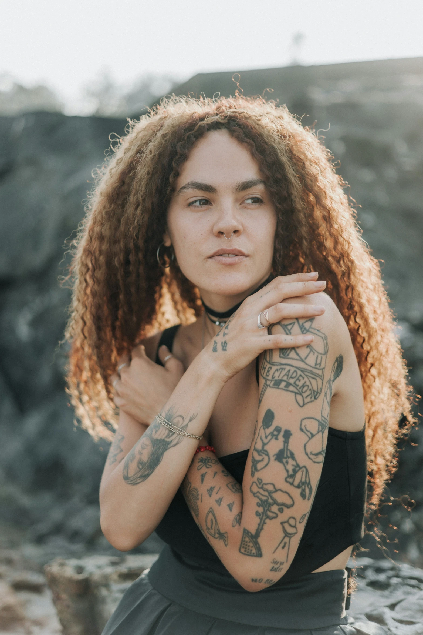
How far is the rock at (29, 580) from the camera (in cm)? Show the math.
Endpoints: (7, 579), (46, 583)
True size: about 32.6 cm
Apparent size = sqrt((46 - 7)^2 + (583 - 579)^2) = 39 px
Focal length: about 520 px
Distance = focal length * true size / apparent size = 520 * 32.6 / 39 = 434.7 cm
